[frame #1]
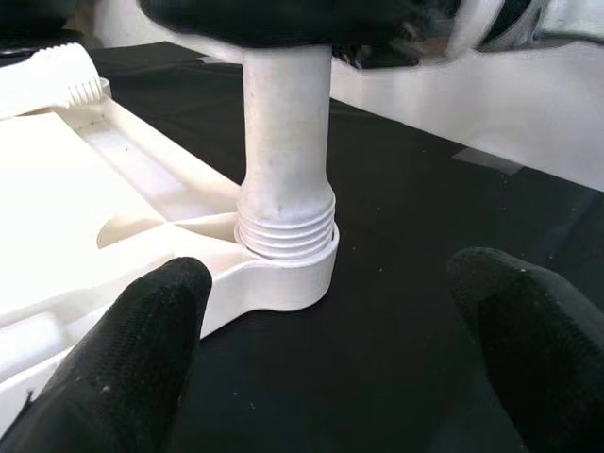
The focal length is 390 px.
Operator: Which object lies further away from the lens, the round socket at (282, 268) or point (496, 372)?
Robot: round socket at (282, 268)
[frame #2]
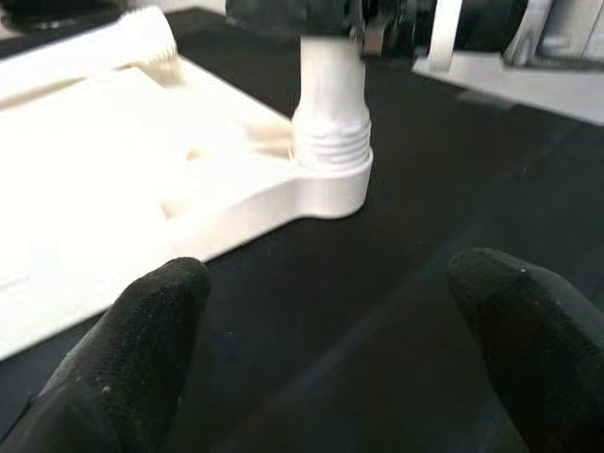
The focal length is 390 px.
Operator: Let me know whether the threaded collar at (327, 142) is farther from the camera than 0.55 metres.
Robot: no
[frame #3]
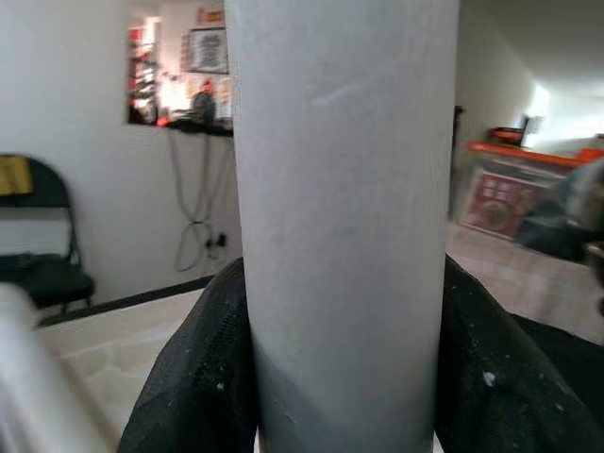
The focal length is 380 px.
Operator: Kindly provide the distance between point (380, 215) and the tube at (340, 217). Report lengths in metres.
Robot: 0.006
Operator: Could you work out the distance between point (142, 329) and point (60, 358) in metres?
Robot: 0.081
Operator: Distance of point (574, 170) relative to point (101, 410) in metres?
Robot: 1.104
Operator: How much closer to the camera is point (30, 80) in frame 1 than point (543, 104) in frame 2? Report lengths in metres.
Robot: 0.114
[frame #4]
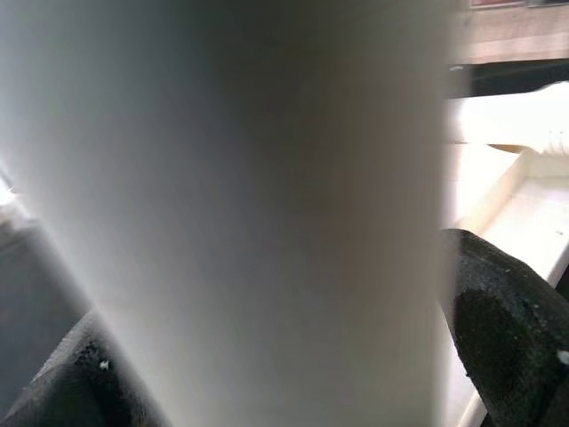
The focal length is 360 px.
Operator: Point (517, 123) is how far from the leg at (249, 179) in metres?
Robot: 0.304
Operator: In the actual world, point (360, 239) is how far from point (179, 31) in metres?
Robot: 0.037
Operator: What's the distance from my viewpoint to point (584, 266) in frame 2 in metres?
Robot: 0.249
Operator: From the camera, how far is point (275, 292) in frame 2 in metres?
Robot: 0.224
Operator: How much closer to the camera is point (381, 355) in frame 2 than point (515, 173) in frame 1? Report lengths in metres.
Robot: 0.204
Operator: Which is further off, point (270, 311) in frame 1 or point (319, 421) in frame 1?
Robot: point (270, 311) in frame 1
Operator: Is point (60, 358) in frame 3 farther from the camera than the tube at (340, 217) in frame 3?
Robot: yes
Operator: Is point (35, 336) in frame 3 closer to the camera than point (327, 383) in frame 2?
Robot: no
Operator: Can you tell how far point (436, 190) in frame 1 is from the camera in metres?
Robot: 0.364
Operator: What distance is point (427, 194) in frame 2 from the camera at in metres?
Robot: 0.302
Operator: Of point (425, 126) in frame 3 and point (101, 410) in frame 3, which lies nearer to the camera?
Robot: point (425, 126) in frame 3
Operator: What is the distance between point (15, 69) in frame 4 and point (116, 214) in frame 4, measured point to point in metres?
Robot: 0.068
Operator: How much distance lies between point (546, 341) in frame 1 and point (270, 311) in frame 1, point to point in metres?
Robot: 0.178
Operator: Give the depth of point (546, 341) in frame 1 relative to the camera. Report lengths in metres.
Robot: 0.068
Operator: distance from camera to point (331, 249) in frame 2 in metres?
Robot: 0.253
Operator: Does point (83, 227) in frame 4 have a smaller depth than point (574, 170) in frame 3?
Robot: yes
